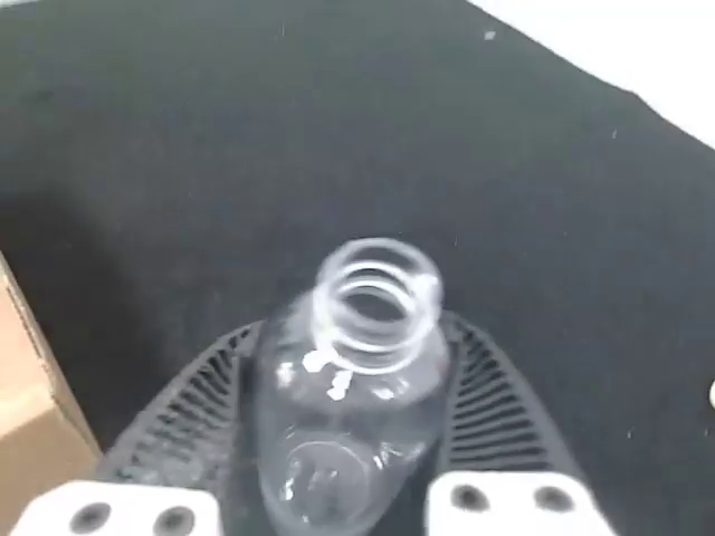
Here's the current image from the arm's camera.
Prompt: Say the depth of the spot at pixel [38, 58]. Answer in cm. Round it. Write numbers in words.
Response: Twenty-eight centimetres

Prompt: Depth-wise, the spot at pixel [384, 142] or the spot at pixel [498, 309]: which comes first?
Response: The spot at pixel [498, 309]

Prompt: What's the as-the-crow-flies distance from the spot at pixel [648, 170] to the spot at pixel [461, 57]? Answer in cm. Round it. Write numbers in words.
Response: Twelve centimetres

